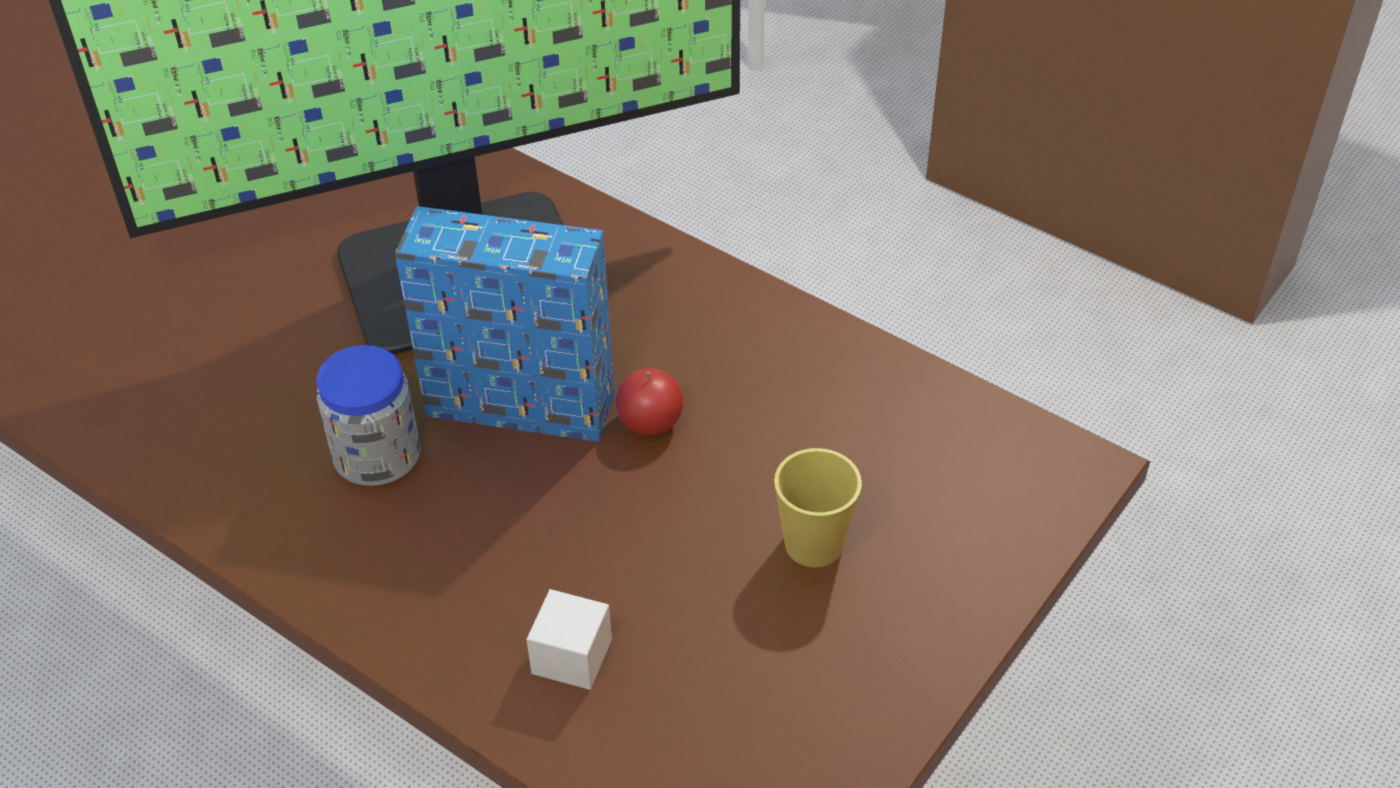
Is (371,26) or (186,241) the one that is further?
(186,241)

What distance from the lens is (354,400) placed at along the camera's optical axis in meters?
1.436

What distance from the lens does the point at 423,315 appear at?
1.466m

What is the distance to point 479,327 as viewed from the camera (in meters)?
1.463

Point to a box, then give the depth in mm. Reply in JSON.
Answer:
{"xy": [508, 321], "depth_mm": 1450}

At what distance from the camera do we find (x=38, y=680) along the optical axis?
2.214 meters

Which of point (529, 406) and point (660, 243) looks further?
point (660, 243)

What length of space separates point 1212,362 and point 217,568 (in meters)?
1.619

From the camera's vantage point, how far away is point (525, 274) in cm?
140.5

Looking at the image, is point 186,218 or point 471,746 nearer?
point 471,746

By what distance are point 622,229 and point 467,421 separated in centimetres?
28.7

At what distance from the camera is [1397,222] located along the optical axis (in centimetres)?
276.8

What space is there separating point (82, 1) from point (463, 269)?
357 millimetres

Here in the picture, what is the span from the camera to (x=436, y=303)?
4.763 feet

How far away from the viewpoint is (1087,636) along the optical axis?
224.3 centimetres

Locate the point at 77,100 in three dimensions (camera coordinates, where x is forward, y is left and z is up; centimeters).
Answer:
(188.0, 67.3, 31.7)

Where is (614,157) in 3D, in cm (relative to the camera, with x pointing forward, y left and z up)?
(289.6, 14.2, 39.4)

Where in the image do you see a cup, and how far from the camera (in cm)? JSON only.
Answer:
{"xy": [816, 492], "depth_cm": 145.5}

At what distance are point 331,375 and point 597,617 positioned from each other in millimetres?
314
